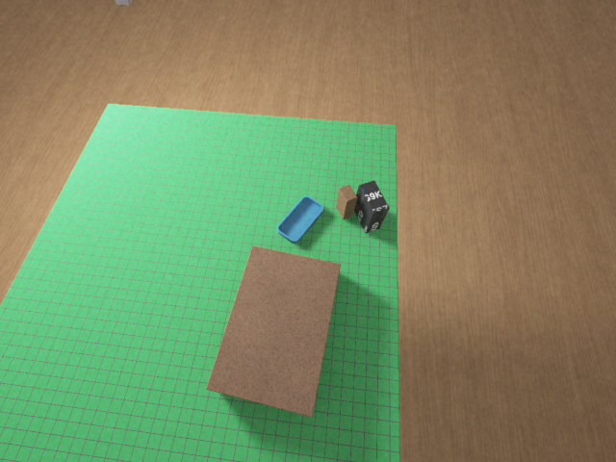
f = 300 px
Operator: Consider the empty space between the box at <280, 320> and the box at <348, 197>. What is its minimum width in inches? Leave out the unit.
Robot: 3
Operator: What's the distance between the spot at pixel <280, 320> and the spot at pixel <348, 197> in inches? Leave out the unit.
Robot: 7
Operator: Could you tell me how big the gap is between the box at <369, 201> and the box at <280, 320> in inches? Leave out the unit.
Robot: 3
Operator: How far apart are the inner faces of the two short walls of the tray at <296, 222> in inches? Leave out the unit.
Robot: 3
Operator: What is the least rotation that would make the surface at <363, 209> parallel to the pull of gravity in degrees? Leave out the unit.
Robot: 0
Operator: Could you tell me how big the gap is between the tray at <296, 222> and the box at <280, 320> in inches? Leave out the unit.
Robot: 1
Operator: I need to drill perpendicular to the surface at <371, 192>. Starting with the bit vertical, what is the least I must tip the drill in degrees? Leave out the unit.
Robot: 0
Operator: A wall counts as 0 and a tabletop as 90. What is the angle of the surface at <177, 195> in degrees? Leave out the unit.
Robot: 90
